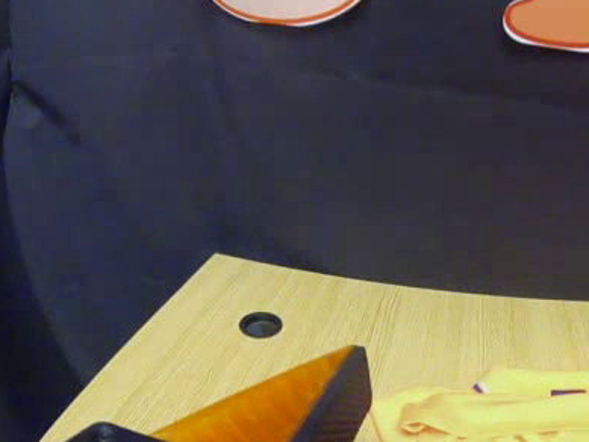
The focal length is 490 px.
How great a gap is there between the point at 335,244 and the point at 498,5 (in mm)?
424

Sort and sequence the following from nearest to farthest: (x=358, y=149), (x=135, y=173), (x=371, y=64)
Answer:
(x=371, y=64) → (x=358, y=149) → (x=135, y=173)

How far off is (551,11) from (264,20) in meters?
0.334

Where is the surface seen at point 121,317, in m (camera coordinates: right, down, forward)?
(-0.316, 0.191, 0.800)

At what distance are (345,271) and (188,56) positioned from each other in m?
0.408

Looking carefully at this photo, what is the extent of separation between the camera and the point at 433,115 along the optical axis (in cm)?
52.4

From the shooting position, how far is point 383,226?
0.644m

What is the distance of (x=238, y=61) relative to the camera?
1.938 ft

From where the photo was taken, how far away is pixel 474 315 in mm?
616

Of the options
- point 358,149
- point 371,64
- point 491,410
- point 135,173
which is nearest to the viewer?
point 491,410

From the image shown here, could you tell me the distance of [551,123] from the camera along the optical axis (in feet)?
1.543

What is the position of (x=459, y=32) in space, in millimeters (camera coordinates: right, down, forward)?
(166, -229, 458)

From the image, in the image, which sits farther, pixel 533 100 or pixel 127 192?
pixel 127 192

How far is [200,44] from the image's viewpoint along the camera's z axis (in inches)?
23.59

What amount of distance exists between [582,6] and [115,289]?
81.7cm

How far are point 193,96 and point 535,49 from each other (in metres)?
0.446

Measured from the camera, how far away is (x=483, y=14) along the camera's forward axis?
435mm

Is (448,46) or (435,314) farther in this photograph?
(435,314)

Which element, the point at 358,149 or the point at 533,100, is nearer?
the point at 533,100

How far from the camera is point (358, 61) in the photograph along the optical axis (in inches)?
20.67

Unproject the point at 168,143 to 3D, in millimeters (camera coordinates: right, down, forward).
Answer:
(-187, -116, 679)

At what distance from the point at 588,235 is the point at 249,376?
1.533ft

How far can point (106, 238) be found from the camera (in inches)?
30.10
